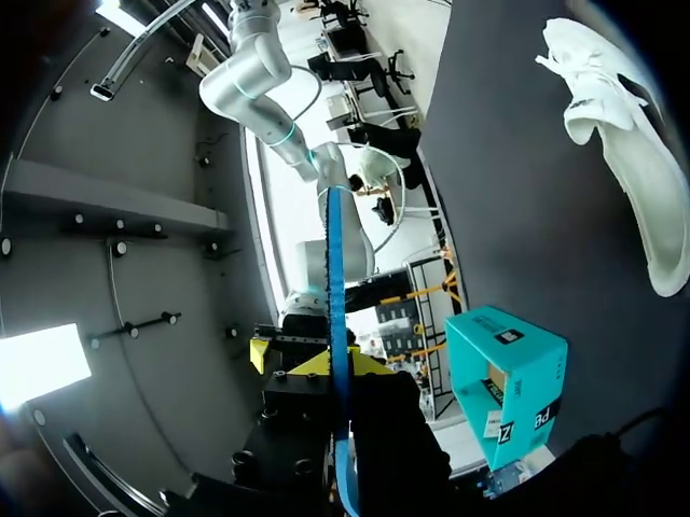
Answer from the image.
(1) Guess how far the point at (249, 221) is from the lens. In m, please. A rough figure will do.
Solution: 3.11 m
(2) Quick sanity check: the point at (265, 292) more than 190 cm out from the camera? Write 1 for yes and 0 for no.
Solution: 1
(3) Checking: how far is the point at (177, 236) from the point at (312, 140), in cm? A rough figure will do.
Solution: 247 cm
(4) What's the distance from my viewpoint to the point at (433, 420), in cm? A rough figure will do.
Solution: 250 cm
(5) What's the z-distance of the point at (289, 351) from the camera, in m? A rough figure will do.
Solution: 0.29 m
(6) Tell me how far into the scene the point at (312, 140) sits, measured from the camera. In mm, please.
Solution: 3247 mm
